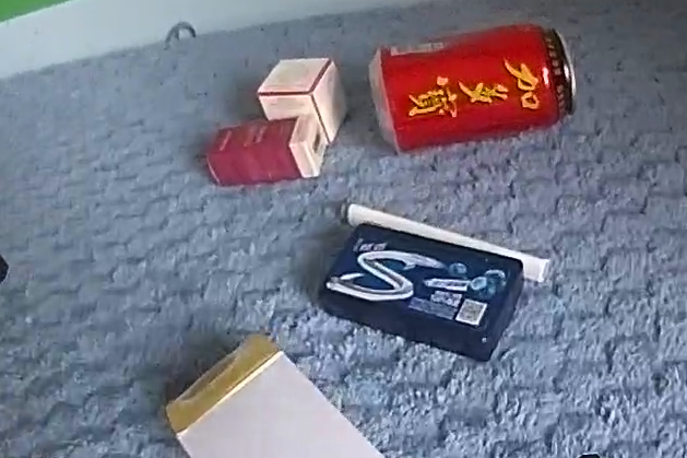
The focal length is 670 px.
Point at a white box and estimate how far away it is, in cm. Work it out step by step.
Position in the image: (304, 85)
Edge pixels: (268, 76), (345, 106)
Size in pixels = sqrt((345 - 268)^2 + (106 - 76)^2) = 83 px
Real size ≈ 5.4 cm
Distance from the camera = focal length * real size / size in pixels = 670 * 5.4 / 83 = 43.6 cm
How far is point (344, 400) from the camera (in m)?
0.31
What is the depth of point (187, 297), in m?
0.38
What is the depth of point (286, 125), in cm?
40.7
